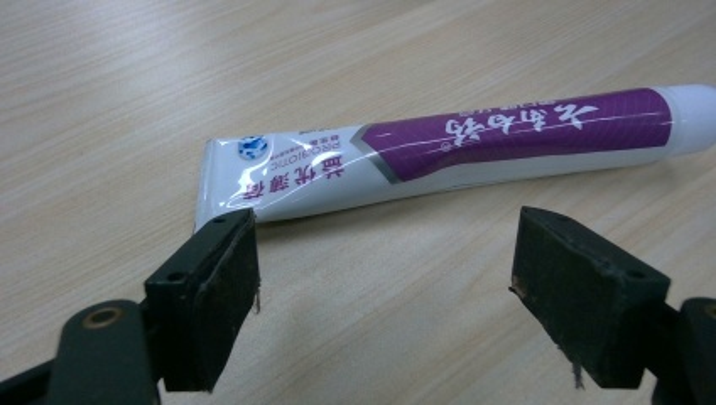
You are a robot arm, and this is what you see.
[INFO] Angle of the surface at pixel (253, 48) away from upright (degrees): 90
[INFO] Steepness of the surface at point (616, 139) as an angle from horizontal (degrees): 57
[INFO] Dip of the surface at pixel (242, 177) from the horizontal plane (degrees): 6
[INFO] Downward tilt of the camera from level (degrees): 60
